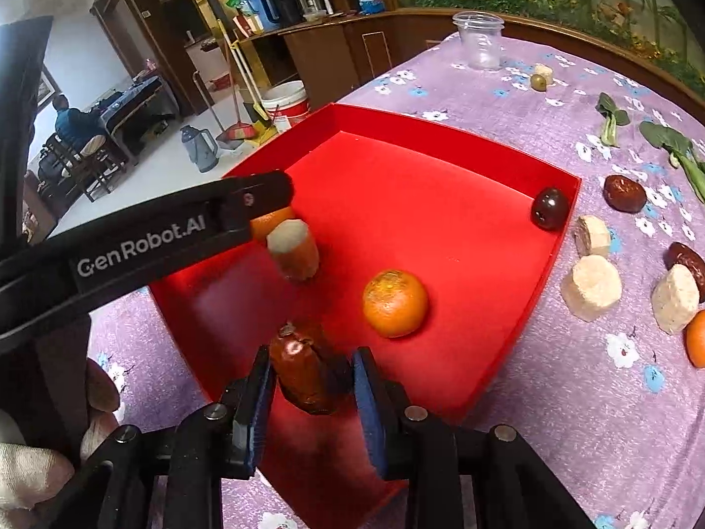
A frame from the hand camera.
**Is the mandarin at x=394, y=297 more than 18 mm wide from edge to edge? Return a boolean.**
true

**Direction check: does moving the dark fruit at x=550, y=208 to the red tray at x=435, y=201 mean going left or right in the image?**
left

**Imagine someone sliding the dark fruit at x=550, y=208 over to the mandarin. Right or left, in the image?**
left

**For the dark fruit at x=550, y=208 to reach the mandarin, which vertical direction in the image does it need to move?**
down

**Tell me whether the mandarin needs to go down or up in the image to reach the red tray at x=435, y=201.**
up

